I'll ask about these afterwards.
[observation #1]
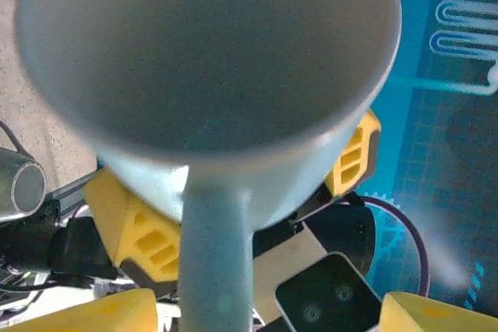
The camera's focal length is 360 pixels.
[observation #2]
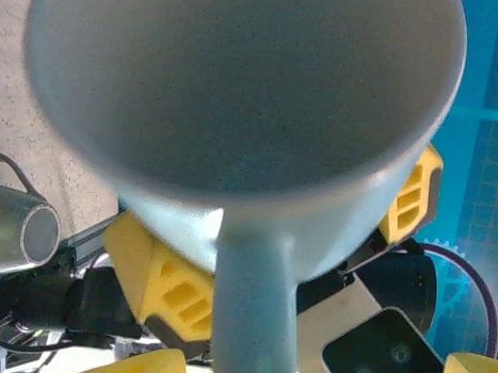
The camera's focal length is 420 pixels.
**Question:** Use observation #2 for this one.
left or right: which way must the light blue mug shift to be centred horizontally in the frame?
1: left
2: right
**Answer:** 2

